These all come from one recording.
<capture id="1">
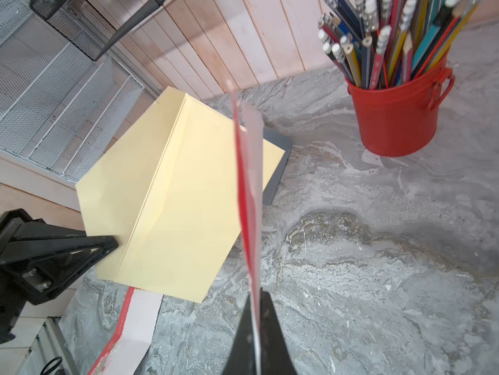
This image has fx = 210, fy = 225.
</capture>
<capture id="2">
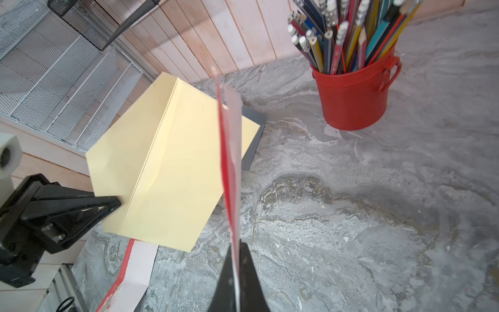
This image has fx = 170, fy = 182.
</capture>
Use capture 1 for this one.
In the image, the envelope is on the left.
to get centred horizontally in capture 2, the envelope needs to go right.
